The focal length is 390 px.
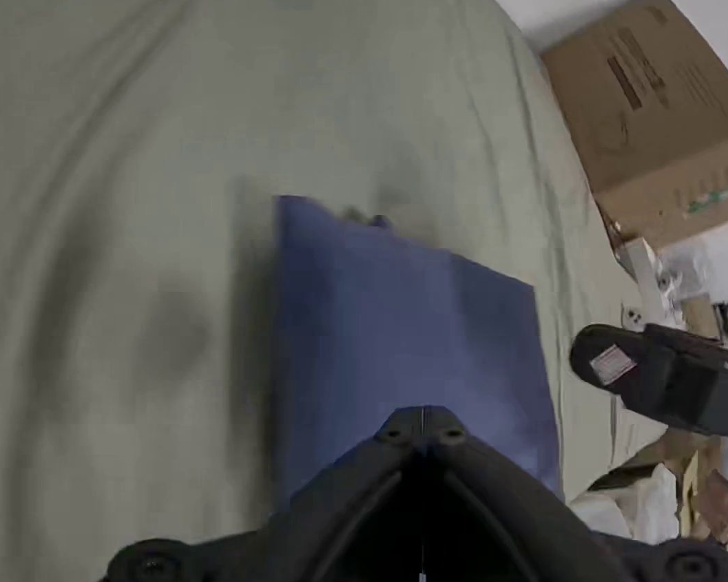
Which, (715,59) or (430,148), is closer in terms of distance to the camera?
(430,148)

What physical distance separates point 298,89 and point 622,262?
100.8 cm

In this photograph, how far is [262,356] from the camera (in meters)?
0.18

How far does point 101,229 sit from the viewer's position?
0.14 m

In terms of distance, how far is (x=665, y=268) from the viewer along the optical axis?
1.03 m

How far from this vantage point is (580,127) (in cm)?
89.9

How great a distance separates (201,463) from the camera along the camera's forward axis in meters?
0.14

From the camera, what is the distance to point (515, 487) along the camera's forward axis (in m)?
0.07

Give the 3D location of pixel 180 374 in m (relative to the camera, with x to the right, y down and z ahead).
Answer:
(-0.075, 0.035, 0.149)

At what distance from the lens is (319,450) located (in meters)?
0.17

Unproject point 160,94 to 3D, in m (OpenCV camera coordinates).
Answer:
(-0.108, -0.096, 0.167)

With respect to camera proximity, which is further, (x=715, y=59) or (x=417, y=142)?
(x=715, y=59)

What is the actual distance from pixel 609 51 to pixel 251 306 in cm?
123.9

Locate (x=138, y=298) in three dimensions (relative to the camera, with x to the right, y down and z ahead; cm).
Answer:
(-9.2, 0.5, 14.4)

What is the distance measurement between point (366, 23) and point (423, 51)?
3.81 inches

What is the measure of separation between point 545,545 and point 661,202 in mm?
1131

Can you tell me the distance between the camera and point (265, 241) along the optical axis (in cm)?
19.4

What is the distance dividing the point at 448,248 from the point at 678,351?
18.7 cm

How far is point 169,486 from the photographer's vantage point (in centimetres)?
13.1

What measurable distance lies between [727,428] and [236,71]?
1.113 ft

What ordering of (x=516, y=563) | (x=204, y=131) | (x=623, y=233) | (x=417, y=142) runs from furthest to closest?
1. (x=623, y=233)
2. (x=417, y=142)
3. (x=204, y=131)
4. (x=516, y=563)

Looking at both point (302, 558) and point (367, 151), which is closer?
point (302, 558)

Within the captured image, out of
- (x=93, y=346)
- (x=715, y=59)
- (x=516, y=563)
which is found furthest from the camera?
(x=715, y=59)
